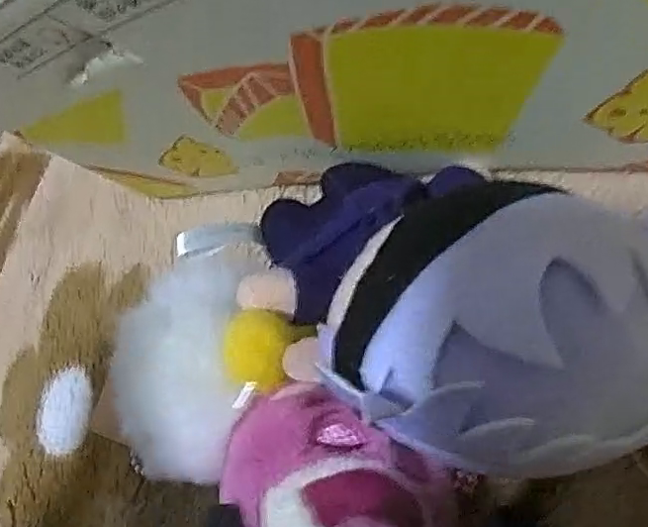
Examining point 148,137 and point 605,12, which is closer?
point 605,12

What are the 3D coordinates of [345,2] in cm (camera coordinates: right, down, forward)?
(0.3, -4.6, 9.9)

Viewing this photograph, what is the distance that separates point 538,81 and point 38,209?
0.26m

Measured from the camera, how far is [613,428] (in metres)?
0.08

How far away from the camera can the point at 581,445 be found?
3.11 inches

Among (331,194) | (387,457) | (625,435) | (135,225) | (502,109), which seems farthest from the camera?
(135,225)

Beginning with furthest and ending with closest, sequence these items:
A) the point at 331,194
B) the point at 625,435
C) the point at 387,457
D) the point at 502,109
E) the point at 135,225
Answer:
the point at 135,225 > the point at 331,194 > the point at 502,109 > the point at 387,457 > the point at 625,435

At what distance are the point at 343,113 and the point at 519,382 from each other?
0.08 metres

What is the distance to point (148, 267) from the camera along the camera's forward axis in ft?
0.72

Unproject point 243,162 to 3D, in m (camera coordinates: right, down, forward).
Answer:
(-0.024, -0.030, 0.179)

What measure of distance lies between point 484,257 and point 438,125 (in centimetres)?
5.3

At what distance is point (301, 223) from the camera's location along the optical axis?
5.73 inches

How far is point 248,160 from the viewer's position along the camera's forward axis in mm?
179

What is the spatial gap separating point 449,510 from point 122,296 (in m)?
0.16

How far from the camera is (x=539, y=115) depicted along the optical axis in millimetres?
122

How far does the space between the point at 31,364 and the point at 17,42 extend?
0.530 ft

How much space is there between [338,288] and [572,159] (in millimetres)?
66

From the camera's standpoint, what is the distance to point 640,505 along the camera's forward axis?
0.11 metres

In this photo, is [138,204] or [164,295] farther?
[138,204]

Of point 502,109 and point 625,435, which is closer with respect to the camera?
point 625,435

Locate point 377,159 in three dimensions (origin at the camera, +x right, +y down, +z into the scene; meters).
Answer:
(0.014, -0.028, 0.161)

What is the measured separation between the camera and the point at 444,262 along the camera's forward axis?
0.10m

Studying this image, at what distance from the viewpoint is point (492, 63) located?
0.11 m
